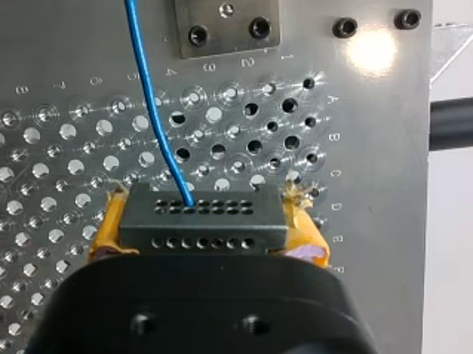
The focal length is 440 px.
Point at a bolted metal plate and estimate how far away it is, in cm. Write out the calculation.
Location: (226, 25)
Edges: (177, 29), (278, 22)
Apparent size = sqrt((278 - 177)^2 + (29 - 22)^2) = 101 px
Actual size ≈ 5.0 cm
Distance = focal length * actual size / apparent size = 440 * 5.0 / 101 = 21.8 cm
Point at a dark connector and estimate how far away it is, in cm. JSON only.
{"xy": [200, 218], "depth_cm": 12.1}
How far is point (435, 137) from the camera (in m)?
0.266
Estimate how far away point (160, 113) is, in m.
0.239
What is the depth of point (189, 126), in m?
0.241
